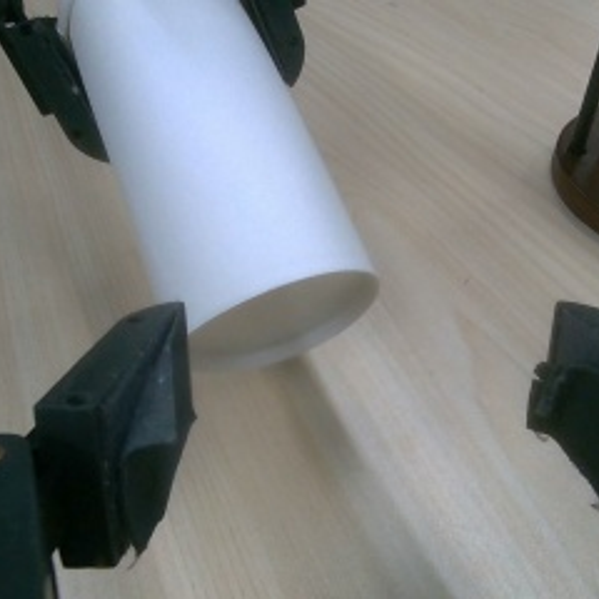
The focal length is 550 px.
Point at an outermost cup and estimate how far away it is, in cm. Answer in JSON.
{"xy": [255, 255], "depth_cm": 11.4}
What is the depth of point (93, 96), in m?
0.138
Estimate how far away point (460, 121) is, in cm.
28.1
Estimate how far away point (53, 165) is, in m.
0.268
